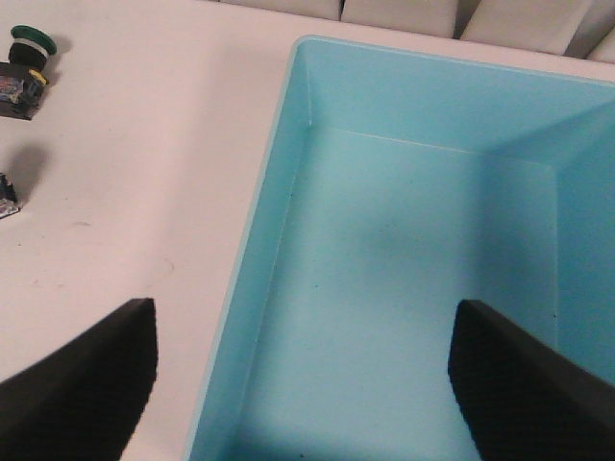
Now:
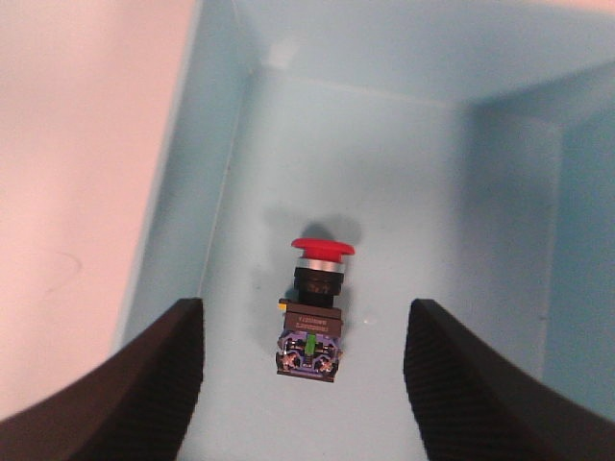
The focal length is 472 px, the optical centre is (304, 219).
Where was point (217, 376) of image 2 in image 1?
[282, 365]
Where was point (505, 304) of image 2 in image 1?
[522, 308]
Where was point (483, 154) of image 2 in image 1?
[495, 188]
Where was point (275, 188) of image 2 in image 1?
[328, 214]
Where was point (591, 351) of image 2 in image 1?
[595, 333]
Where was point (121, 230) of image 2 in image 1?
[204, 247]
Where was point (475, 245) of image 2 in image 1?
[493, 260]
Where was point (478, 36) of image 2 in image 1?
[485, 93]
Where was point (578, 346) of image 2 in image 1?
[585, 332]
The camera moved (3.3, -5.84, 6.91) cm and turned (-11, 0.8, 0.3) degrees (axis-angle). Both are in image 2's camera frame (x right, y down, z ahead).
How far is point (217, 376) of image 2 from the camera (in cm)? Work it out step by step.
In image 1: (282, 365)
Lens distortion: small
Corrected for the turn = (282, 365) rotated by (11, -0.8, -0.3) degrees = (277, 270)
Shift in y = 270 - 376 = -106 px
Pixels from centre = 270 - 219 = 51 px
Depth = (focal length × move down - pixels from centre × move ahead) / shift = (472 × (-5.84) - 51 × 6.91) / (-106) = (-2756.48 - 352.41) / (-106) = -3108.89 / (-106) = 29.3 cm
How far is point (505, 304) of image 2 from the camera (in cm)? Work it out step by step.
In image 1: (522, 308)
Lens distortion: small
Corrected for the turn = (522, 308) rotated by (11, -0.8, -0.3) degrees = (511, 215)
Shift in y = 215 - 304 = -89 px
Pixels from centre = 215 - 219 = -4 px
Depth = (focal length × move down - pixels from centre × move ahead) / shift = (472 × (-5.84) - (-4) × 6.91) / (-89) = (-2756.48 - (-27.64)) / (-89) = -2728.84 / (-89) = 30.7 cm
